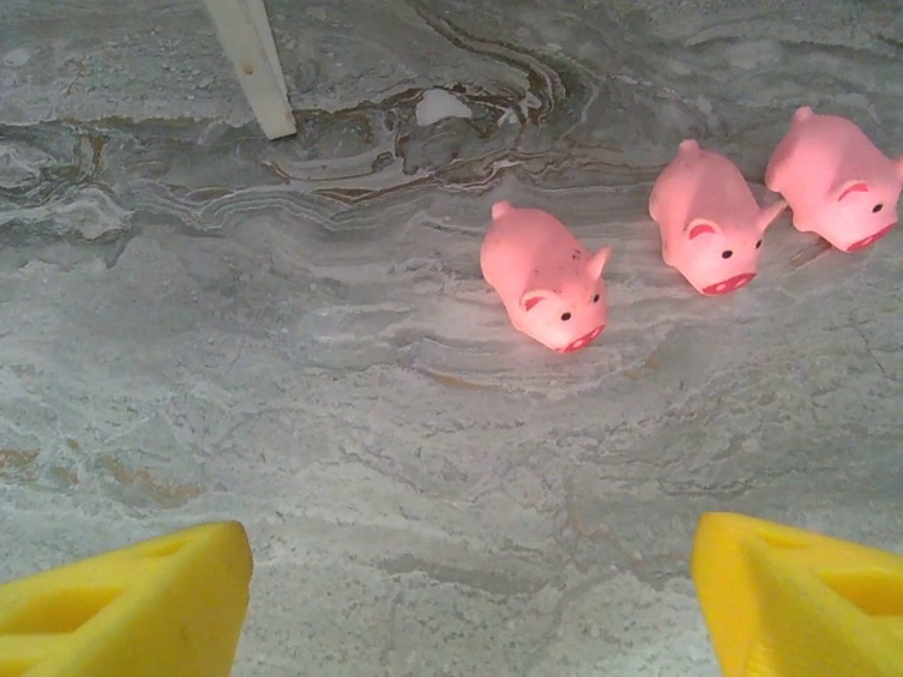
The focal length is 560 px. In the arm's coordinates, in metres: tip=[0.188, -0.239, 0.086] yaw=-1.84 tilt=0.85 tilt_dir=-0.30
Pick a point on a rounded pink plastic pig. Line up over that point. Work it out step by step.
Rounded pink plastic pig: pixel (546, 278)
Spot straight below the gripper: (457, 560)
Offset right in the picture ≈ 0.025 m
Offset up in the picture ≈ 0.076 m
Picture right, in the arm's axes = (cos(yaw), sin(yaw)) = (cos(-1.84), sin(-1.84)) = (-0.266, -0.964)
Picture up, in the arm's axes = (-sin(yaw), cos(yaw)) = (0.964, -0.266)
Move = offset right × picture right + offset up × picture up = 0.025 × (-0.266, -0.964) + 0.076 × (0.964, -0.266) = (0.067, -0.044) m
Target = tip + move = (0.188, -0.239) + (0.067, -0.044) = (0.255, -0.283) m
Length of the move = √(0.067² + (-0.044)²) = 0.080 m
Lined up before moving (within 0.02 m)? 0.080 ≥ 0.02, so no
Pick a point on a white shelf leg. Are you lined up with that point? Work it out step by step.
White shelf leg: pixel (240, 20)
Spot straight below the gripper: (457, 560)
Offset right in the picture ≈ -0.067 m
Offset up in the picture ≈ 0.150 m
Picture right, in the arm's axes = (cos(yaw), sin(yaw)) = (cos(-1.84), sin(-1.84)) = (-0.266, -0.964)
Picture up, in the arm's axes = (-sin(yaw), cos(yaw)) = (0.964, -0.266)
Move = offset right × picture right + offset up × picture up = -0.067 × (-0.266, -0.964) + 0.150 × (0.964, -0.266) = (0.162, 0.025) m
Target = tip + move = (0.188, -0.239) + (0.162, 0.025) = (0.350, -0.214) m
Length of the move = √(0.162² + 0.025²) = 0.164 m
Lined up (within 0.02 m)? 0.164 ≥ 0.02, so no
